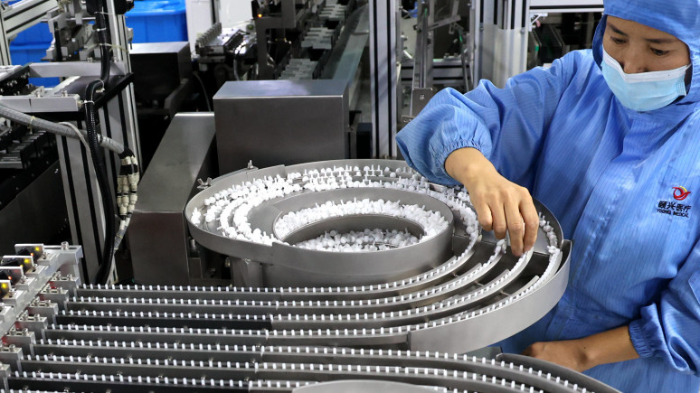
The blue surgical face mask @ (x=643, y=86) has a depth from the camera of 143.5 cm.
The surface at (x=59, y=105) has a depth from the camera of 237.6 cm.
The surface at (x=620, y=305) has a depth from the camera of 157.0 cm.
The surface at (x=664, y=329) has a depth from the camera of 150.8 cm.
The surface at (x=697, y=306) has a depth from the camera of 146.7 cm.
